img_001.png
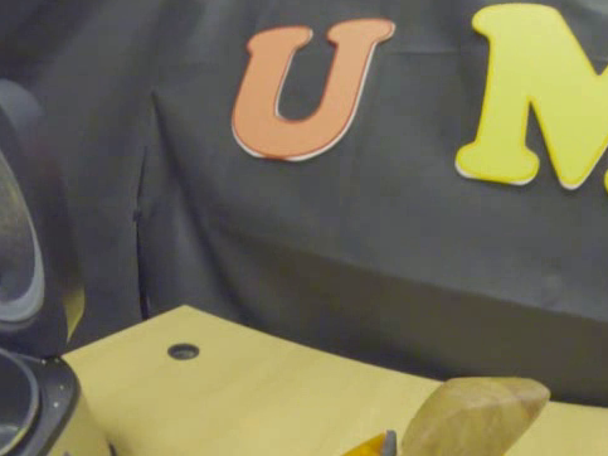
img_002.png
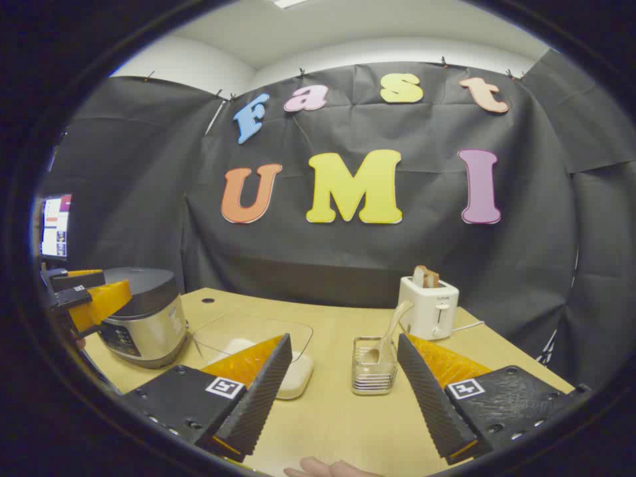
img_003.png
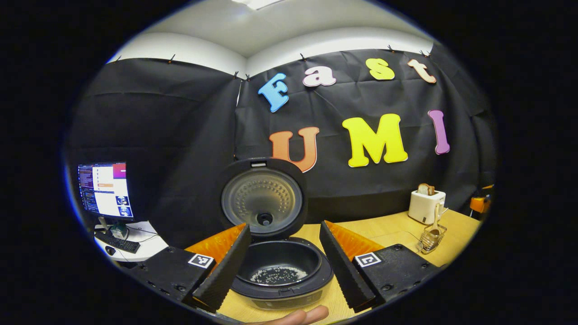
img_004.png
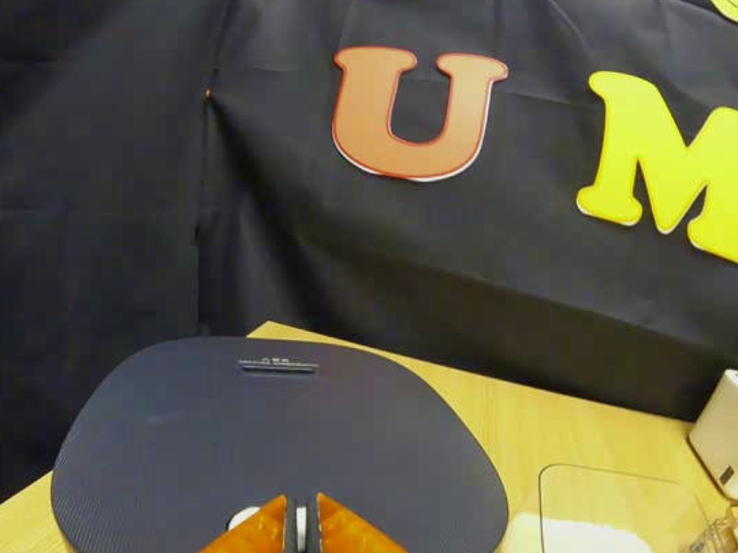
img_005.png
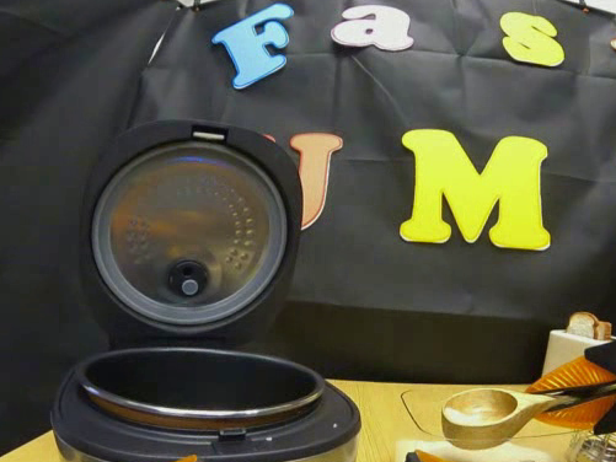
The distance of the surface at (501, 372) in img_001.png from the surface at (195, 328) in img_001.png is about 55.7cm.
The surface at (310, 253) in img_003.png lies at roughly 25.5cm from the camera.
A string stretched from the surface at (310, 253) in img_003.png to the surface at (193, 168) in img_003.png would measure 77.4cm.
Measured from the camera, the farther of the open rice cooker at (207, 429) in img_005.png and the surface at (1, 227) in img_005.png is the surface at (1, 227) in img_005.png.
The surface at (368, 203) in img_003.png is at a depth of 60.5cm.
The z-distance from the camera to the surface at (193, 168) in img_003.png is 70.5cm.
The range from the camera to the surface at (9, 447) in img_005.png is 54.5cm.
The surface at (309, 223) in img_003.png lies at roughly 70.1cm from the camera.
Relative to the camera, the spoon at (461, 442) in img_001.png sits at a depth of 6.9cm.
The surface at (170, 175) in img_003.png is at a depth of 60.5cm.
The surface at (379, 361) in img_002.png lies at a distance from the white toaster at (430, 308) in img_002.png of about 24.5cm.
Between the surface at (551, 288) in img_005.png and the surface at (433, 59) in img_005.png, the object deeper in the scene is the surface at (433, 59) in img_005.png.
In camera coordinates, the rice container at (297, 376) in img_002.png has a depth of 30.7cm.
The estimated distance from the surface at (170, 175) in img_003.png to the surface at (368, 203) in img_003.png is 106.3cm.
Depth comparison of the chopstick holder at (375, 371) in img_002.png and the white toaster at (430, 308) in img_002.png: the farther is the white toaster.
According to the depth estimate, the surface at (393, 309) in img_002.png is 72.1cm from the camera.
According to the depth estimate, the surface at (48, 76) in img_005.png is 72.8cm from the camera.
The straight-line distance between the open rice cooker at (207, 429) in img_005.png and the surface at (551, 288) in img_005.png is 73.3cm.
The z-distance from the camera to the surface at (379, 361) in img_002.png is 27.9cm.
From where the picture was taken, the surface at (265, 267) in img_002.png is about 87.8cm away.
